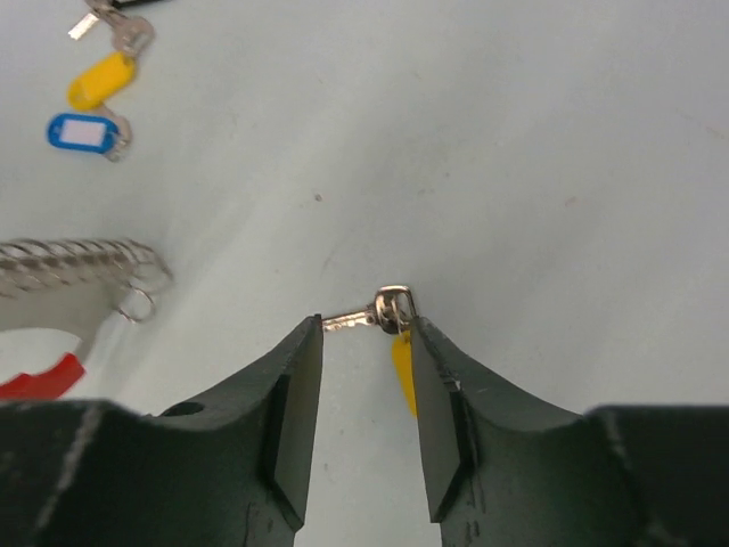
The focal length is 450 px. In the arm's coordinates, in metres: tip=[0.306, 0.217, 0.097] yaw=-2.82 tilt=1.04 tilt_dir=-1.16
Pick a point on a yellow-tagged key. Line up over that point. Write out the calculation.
Yellow-tagged key: pixel (385, 309)
Spot straight below the gripper: (392, 331)
Error right in the picture ≈ -0.003 m
Error up in the picture ≈ 0.012 m
Picture right, in the arm's axes = (cos(yaw), sin(yaw)) = (cos(-2.82), sin(-2.82)) = (-0.949, -0.316)
Picture up, in the arm's axes = (-sin(yaw), cos(yaw)) = (0.316, -0.949)
Move = error right * picture right + error up * picture up = -0.003 * (-0.949, -0.316) + 0.012 * (0.316, -0.949) = (0.007, -0.010) m
Target = tip + move = (0.306, 0.217) + (0.007, -0.010) = (0.313, 0.207) m
Distance to move = sqrt(0.007^2 + (-0.010)^2) = 0.012 m
Lined up to begin with (within 0.02 m)? 0.012 < 0.02, so yes
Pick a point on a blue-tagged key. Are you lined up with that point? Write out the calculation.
Blue-tagged key: pixel (83, 132)
Spot straight below the gripper: (392, 331)
Error right in the picture ≈ -0.186 m
Error up in the picture ≈ 0.121 m
Picture right, in the arm's axes = (cos(yaw), sin(yaw)) = (cos(-2.82), sin(-2.82)) = (-0.949, -0.316)
Picture up, in the arm's axes = (-sin(yaw), cos(yaw)) = (0.316, -0.949)
Move = error right * picture right + error up * picture up = -0.186 * (-0.949, -0.316) + 0.121 * (0.316, -0.949) = (0.215, -0.056) m
Target = tip + move = (0.306, 0.217) + (0.215, -0.056) = (0.521, 0.161) m
Distance to move = sqrt(0.215^2 + (-0.056)^2) = 0.222 m
Lined up (within 0.02 m)? 0.222 >= 0.02, so no
